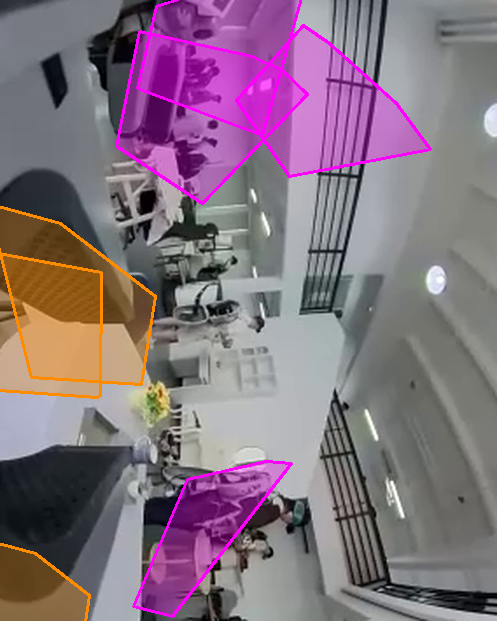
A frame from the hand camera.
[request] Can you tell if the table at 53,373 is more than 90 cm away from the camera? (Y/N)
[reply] N
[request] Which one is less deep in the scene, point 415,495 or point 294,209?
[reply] point 294,209
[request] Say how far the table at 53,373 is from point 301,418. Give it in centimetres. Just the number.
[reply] 420
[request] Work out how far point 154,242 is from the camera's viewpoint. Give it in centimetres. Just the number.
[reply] 248
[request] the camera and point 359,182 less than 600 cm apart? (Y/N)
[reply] Y
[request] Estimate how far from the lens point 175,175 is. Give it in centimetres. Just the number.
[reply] 302
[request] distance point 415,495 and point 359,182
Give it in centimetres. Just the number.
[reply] 814
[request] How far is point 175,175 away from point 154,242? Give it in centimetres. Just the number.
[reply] 106
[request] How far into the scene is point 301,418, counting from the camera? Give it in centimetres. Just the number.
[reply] 418
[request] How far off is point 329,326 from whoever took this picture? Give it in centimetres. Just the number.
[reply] 583
